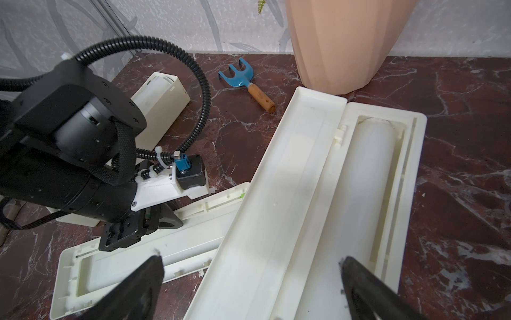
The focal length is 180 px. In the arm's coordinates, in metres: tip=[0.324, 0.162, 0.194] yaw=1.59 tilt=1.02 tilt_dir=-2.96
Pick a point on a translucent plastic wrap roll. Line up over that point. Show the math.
Translucent plastic wrap roll: pixel (348, 232)
Where the gripper would land: (277, 269)
Offset right in the image ~ 0.080 m
Offset up in the image ~ 0.033 m
Image right, in the arm's axes = (cos(yaw), sin(yaw)) = (cos(1.59), sin(1.59)) = (-0.019, 1.000)
Image up, in the arm's axes = (-sin(yaw), cos(yaw)) = (-1.000, -0.019)
Move = offset right * image right + offset up * image up = 0.080 * (-0.019, 1.000) + 0.033 * (-1.000, -0.019) = (-0.035, 0.079) m
Goal = tip + move = (0.324, 0.162) + (-0.035, 0.079) = (0.289, 0.241) m
Distance to move = sqrt((-0.035)**2 + 0.079**2) = 0.086 m
Already lined up (within 0.02 m)? 0.086 >= 0.02, so no
